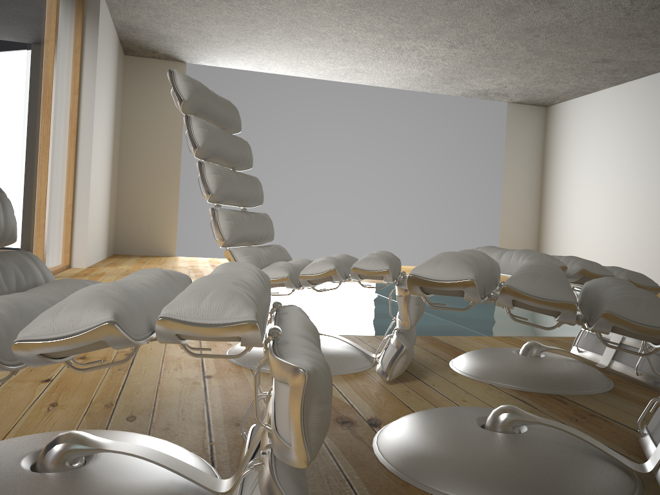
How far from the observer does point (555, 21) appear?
516 centimetres

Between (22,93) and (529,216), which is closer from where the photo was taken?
(22,93)

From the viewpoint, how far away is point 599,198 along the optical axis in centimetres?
733

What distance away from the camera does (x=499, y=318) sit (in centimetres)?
335

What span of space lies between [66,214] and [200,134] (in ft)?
11.3

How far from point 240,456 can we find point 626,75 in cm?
704

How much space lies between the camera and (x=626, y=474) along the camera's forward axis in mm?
1123

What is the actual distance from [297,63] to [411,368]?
18.4 ft

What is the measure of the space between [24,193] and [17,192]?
0.16 meters

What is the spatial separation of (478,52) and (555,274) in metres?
5.65

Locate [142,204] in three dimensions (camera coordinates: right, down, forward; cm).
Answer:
(-234, -32, 710)

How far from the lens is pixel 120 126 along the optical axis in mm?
7022

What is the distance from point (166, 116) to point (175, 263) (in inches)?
84.4

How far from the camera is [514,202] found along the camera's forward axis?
27.6 feet

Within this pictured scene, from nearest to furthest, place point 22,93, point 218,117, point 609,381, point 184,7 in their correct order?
point 609,381, point 218,117, point 22,93, point 184,7

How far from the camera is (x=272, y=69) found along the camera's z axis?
24.0 feet

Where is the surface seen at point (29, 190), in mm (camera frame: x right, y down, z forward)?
(-1896, -252, 3602)

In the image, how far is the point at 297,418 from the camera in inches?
27.4

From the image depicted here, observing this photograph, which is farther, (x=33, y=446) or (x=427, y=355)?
(x=427, y=355)

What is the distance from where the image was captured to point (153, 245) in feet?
23.4

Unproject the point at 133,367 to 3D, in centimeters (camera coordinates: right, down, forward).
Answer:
(-62, 43, 179)

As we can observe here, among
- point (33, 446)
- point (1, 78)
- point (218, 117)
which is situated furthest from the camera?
point (1, 78)

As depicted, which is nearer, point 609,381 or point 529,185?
point 609,381
